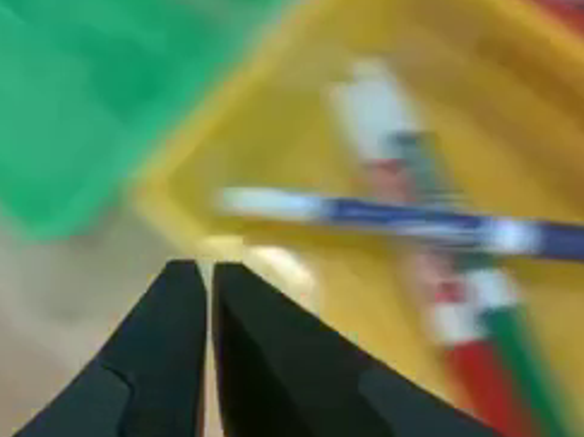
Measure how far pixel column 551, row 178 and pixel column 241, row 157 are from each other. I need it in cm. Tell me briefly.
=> My estimate is 9.9 centimetres.
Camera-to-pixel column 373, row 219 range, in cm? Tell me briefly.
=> About 24.5 centimetres.
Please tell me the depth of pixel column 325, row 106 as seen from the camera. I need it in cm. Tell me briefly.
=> The camera is 27.2 centimetres from pixel column 325, row 106.
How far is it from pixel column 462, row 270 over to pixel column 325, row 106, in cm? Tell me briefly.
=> Straight line: 6.9 centimetres.
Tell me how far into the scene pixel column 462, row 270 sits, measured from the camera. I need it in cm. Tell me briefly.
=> Approximately 25.1 centimetres.
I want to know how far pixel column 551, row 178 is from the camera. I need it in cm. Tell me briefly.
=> I'd estimate 26.9 centimetres.
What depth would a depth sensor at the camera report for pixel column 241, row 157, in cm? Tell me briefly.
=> It's 24.4 centimetres away.
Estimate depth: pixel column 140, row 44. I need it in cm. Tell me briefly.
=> Roughly 27.4 centimetres from the viewpoint.
